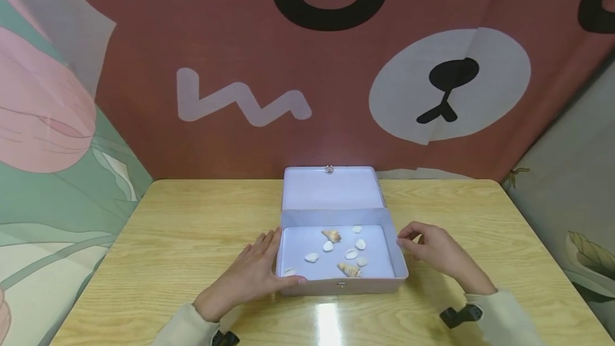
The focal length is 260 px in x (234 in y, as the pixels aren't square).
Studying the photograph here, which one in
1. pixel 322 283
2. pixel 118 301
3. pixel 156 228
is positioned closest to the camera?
pixel 322 283

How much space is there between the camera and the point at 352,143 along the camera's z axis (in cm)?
65.9

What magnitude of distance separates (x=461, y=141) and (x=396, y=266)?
381mm

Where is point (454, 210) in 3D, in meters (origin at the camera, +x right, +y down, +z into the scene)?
(0.391, 0.110, 0.676)

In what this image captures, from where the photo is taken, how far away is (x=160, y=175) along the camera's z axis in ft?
2.507

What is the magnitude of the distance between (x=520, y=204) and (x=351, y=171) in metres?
0.466

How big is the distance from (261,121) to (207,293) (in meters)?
0.391

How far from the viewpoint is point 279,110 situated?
587 mm

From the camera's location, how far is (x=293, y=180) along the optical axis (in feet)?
2.254

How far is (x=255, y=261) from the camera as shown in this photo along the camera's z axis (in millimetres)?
457

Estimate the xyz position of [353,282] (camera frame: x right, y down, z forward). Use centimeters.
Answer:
(8.6, 22.8, 48.1)

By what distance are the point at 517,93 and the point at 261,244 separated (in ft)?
2.094

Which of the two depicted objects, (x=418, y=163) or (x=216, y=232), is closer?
(x=216, y=232)

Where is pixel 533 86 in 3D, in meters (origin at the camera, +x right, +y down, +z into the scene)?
(0.467, -0.199, 0.523)

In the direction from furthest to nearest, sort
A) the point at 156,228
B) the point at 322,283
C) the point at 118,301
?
the point at 156,228 → the point at 118,301 → the point at 322,283

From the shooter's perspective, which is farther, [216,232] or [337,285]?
[216,232]

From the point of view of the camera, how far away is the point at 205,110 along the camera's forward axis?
0.586 m

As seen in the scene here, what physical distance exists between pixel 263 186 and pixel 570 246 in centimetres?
72.7

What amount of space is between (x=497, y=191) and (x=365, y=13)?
62.7cm

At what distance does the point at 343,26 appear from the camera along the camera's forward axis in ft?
1.490

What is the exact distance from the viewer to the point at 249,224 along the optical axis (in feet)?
2.129

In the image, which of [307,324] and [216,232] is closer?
[307,324]

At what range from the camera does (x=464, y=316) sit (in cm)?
39.2
